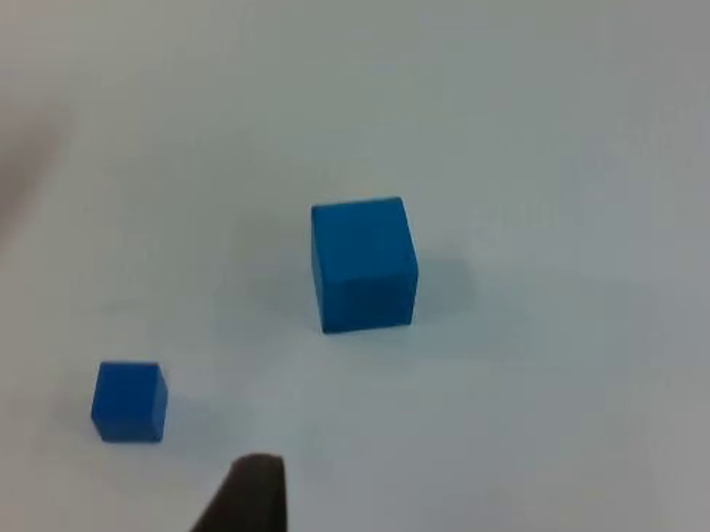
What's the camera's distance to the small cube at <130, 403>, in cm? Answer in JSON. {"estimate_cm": 41.5}
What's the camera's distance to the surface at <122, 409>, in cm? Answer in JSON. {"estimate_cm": 41.3}
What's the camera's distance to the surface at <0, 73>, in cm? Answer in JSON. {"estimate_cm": 60.6}
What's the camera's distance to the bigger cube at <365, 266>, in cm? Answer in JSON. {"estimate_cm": 44.1}
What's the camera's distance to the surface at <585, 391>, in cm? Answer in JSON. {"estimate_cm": 45.8}
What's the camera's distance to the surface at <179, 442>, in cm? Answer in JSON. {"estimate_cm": 43.6}
